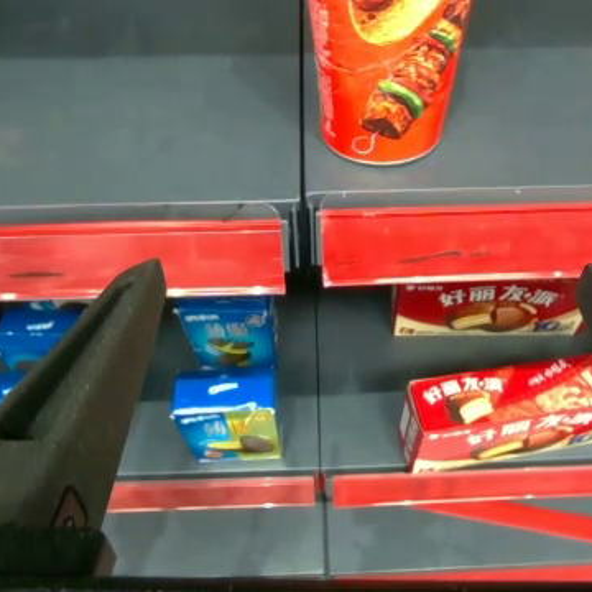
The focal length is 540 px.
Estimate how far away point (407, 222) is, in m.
0.28
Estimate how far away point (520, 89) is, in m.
0.34
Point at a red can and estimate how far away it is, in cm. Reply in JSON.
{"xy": [380, 74], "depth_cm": 25.0}
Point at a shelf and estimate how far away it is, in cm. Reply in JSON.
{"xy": [60, 115], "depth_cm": 31.5}
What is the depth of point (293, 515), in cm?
79.2
